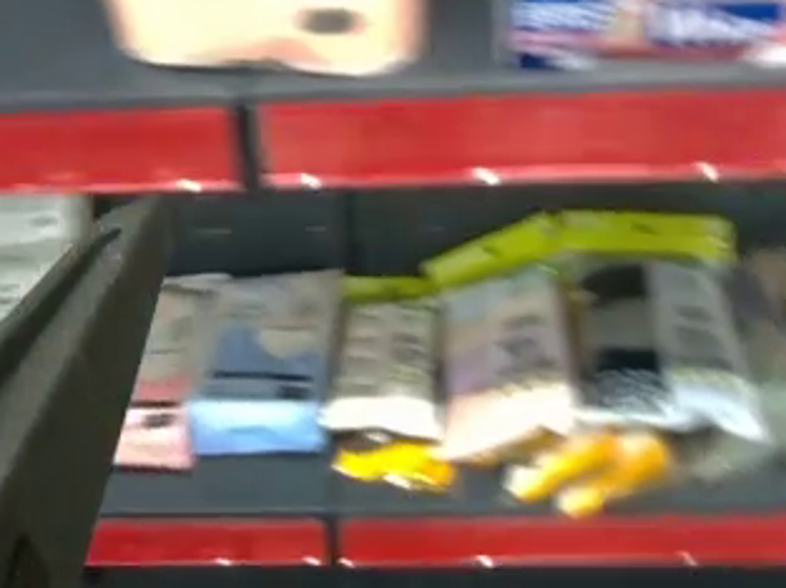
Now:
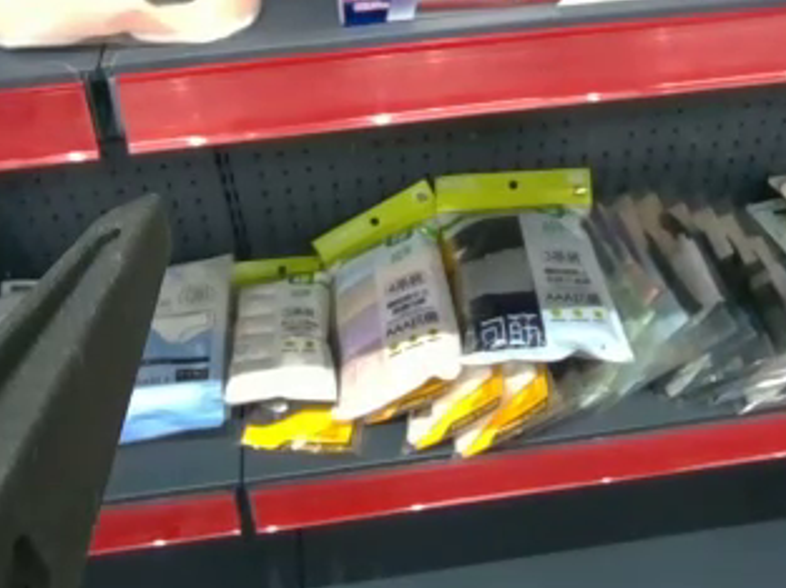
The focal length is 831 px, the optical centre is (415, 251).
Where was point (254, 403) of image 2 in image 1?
[353, 430]
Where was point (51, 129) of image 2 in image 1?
[189, 152]
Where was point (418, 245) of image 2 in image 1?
[537, 282]
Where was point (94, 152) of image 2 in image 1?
[230, 180]
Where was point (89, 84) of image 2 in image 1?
[231, 110]
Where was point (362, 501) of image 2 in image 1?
[454, 546]
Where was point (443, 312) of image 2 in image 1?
[558, 359]
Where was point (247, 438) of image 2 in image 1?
[341, 466]
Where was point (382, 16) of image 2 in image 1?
[550, 62]
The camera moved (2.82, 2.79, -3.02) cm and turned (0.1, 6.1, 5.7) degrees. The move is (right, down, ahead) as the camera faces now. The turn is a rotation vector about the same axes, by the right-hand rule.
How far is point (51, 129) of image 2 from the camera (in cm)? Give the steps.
Match in image 1: (189, 152)
Lens distortion: small
Corrected for the turn = (189, 152) rotated by (-0.1, -6.1, -5.7) degrees = (82, 178)
Shift in y = 178 - 129 = 49 px
Pixels from centre = 178 - 251 = -73 px
Depth = (focal length × move down - pixels from centre × move ahead) / shift = (831 × 2.79 - (-73) × (-3.02)) / 49 = (2318.49 - 220.46) / 49 = 2098.03 / 49 = 42.8 cm
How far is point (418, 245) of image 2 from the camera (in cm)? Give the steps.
Match in image 1: (537, 282)
Lens distortion: small
Corrected for the turn = (537, 282) rotated by (-0.1, -6.1, -5.7) degrees = (450, 275)
Shift in x = 450 - 418 = 32 px
Pixels from centre = 450 - 415 = 35 px
Depth = (focal length × move right - pixels from centre × move ahead) / shift = (831 × 2.82 - 35 × (-3.02)) / 32 = (2343.42 - (-105.7)) / 32 = 2449.12 / 32 = 76.5 cm
